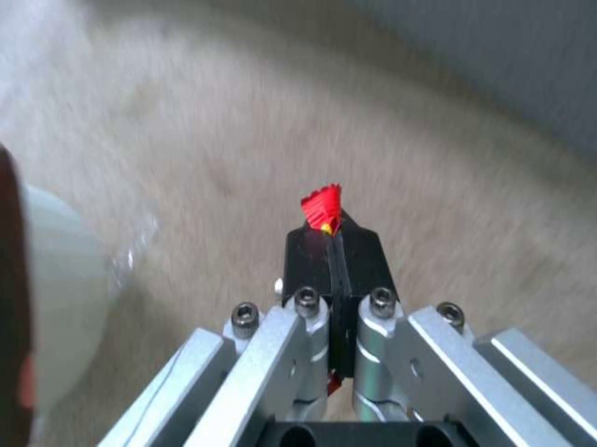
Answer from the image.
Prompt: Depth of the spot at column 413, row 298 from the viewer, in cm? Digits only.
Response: 35.3

